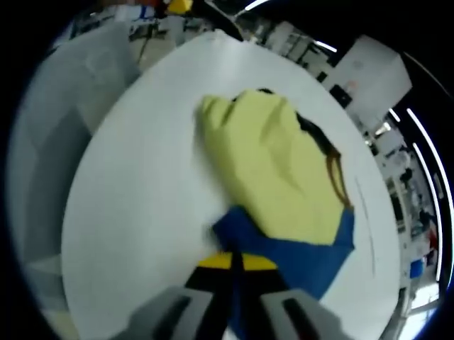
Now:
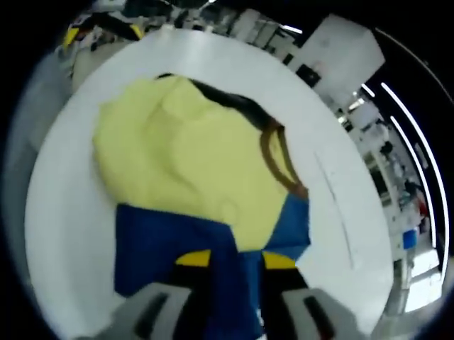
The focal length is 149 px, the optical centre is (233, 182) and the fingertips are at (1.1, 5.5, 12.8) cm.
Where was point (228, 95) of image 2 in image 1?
[303, 119]
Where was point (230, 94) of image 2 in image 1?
[304, 118]
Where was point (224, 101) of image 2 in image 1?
[302, 124]
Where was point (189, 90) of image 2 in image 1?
[290, 110]
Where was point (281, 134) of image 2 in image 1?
[338, 161]
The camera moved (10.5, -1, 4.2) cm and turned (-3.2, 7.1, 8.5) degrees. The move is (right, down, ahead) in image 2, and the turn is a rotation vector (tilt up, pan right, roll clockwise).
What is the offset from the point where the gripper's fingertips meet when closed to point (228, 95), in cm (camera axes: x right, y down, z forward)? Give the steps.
Same point in image 1: (303, 119)
Lens distortion: too large to triangulate
Estimated depth ≈ 24.5 cm
Right of the camera ≈ -0.9 cm
Down from the camera ≈ -16.4 cm
Offset = (right, down, depth) - fingertips = (-0.9, -16.4, 24.5) - (1.1, 5.5, 12.8) = (-2.0, -21.9, 11.7) cm
Would closing now pinch that exact spot? no
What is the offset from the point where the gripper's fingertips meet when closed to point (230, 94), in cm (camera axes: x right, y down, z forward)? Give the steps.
Same point in image 1: (304, 118)
Lens distortion: too large to triangulate
Estimated depth ≈ 25.0 cm
Right of the camera ≈ -0.5 cm
Down from the camera ≈ -16.9 cm
Offset = (right, down, depth) - fingertips = (-0.5, -16.9, 25.0) - (1.1, 5.5, 12.8) = (-1.6, -22.4, 12.2) cm
Would closing now pinch that exact spot? no
